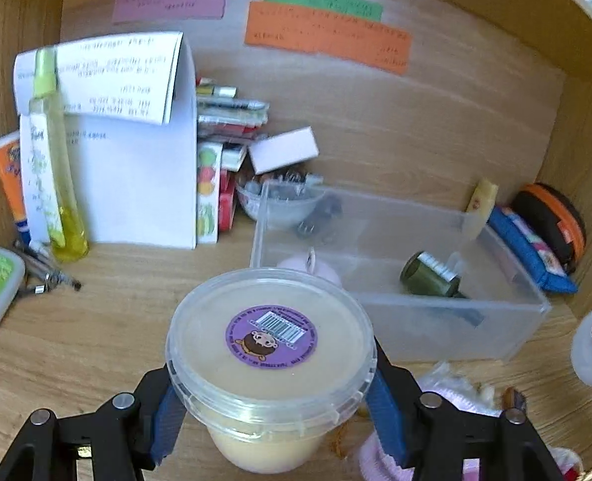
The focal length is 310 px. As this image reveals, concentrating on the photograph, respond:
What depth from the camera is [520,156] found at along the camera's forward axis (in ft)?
1.34

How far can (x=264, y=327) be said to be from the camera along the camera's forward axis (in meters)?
0.10

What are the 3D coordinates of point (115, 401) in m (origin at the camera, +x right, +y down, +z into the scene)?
(-0.051, 0.045, 0.066)

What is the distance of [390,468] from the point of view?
127 mm

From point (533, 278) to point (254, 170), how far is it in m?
0.38

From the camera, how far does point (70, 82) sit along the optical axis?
0.18 m

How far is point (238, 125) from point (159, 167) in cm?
8.4

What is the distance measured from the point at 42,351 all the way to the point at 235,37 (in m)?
0.38

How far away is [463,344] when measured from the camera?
0.22 m

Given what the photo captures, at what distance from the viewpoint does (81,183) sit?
0.847ft

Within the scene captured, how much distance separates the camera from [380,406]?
0.08 metres

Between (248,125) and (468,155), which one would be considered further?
(468,155)

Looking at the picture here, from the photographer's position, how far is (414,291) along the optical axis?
28.3cm

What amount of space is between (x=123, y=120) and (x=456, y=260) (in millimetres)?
399

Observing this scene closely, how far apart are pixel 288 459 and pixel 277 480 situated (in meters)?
0.07

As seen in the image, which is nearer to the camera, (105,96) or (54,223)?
(105,96)

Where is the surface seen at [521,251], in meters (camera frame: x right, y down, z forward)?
(0.314, 0.009, 0.342)

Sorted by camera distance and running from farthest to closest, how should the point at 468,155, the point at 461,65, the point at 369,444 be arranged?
the point at 468,155, the point at 461,65, the point at 369,444

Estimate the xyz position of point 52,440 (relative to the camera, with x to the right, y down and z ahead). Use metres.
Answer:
(-0.060, 0.049, 0.045)

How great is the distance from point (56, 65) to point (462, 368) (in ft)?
1.48

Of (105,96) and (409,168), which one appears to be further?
(409,168)

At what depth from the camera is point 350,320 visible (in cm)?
10.1

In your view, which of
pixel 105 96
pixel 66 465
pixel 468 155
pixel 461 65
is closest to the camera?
pixel 66 465
